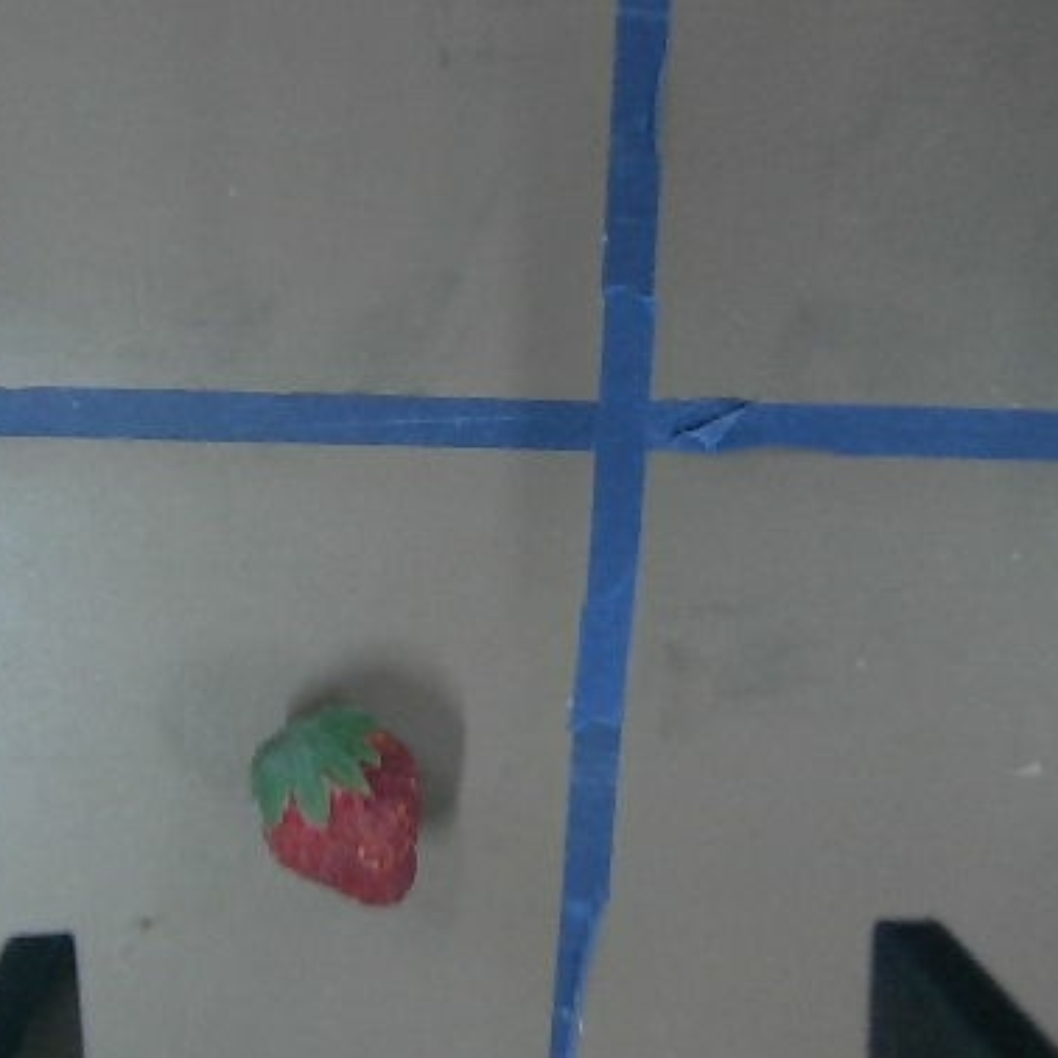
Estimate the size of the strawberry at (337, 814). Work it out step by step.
Physical size ≈ 3.4 cm
Edges: (337, 706), (337, 888)
Size in pixels = 888 - 706 = 182 px
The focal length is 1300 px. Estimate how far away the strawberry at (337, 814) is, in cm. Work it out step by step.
Distance from the camera = focal length * physical size / size in pixels = 1300 * 3.4 / 182 = 24.3 cm
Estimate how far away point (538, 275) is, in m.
0.247
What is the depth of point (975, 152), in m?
0.242
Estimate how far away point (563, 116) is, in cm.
24.1
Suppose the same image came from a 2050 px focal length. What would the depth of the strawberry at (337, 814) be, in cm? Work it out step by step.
Distance from the camera = focal length * physical size / size in pixels = 2050 * 3.4 / 182 = 38.3 cm
